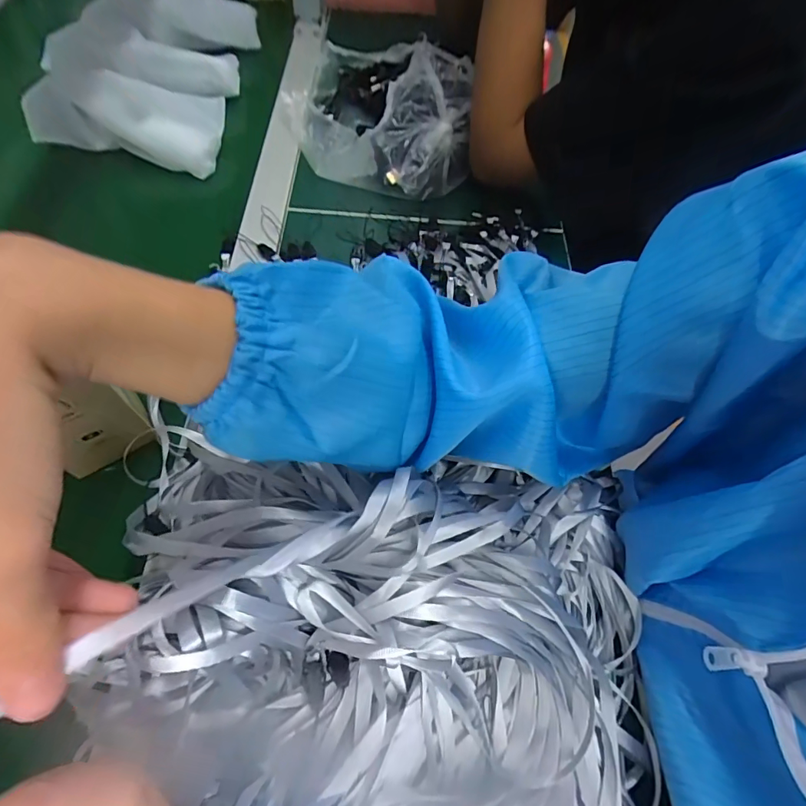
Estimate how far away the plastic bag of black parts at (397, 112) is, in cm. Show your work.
Endpoints: (282, 114), (469, 114)
Physical span ≈ 20.2 cm
Span in pixels = 469 - 282 = 187 px
Focal length ≈ 450 px
Distance from the camera = focal length * physical span / span in pixels = 450 * 20.2 / 187 = 48.6 cm
